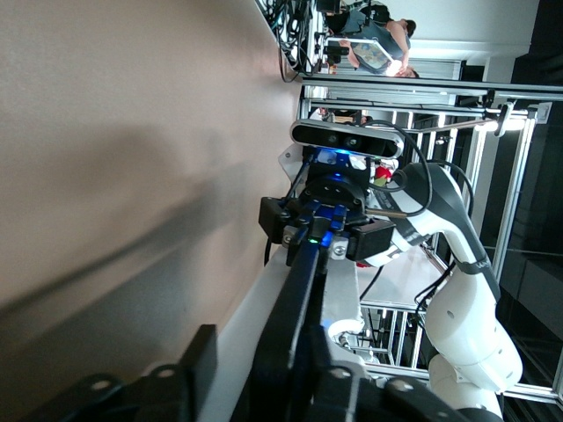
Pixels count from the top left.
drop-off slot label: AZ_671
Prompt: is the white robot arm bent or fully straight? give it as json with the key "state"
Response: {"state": "bent"}

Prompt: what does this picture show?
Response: a sideways view of a white robot arm with a black gripper and camera beside a plain beige-brown surface, with metal framing behind it.

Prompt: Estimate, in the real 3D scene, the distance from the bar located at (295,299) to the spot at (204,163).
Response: 31.7 centimetres

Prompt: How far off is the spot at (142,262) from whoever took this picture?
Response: 31.4 centimetres

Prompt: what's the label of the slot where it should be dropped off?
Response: AZ_671

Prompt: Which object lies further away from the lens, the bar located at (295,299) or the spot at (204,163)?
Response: the spot at (204,163)

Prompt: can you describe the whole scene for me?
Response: the view is turned on its side, with a plain beige-brown surface filling the left and dark gripper parts along the bottom. a white robot arm with a black gripper and a camera is in the middle, with metal framing and cables around it. at the top there's a person in the background near a bright screen.

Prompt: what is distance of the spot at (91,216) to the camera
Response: 24.0 centimetres

